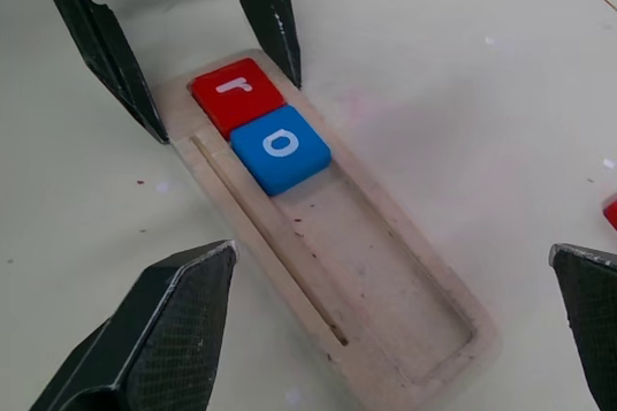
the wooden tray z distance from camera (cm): 17
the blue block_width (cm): 3
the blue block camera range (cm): 19
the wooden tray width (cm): 6
